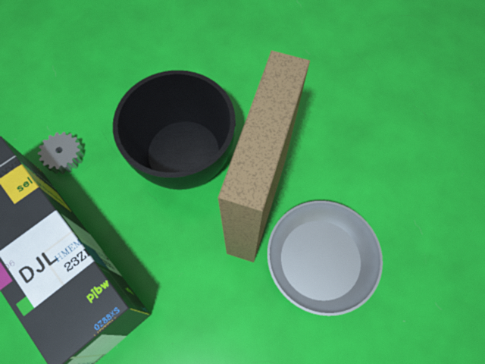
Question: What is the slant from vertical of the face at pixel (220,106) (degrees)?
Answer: 6

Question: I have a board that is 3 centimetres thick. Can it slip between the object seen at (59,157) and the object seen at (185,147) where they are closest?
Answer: yes

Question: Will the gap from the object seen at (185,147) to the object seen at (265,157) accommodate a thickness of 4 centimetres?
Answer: no

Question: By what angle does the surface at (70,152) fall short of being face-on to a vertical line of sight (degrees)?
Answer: 0

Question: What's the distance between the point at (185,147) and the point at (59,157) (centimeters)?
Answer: 13

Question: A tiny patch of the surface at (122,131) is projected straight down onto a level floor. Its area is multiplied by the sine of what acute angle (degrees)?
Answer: 4

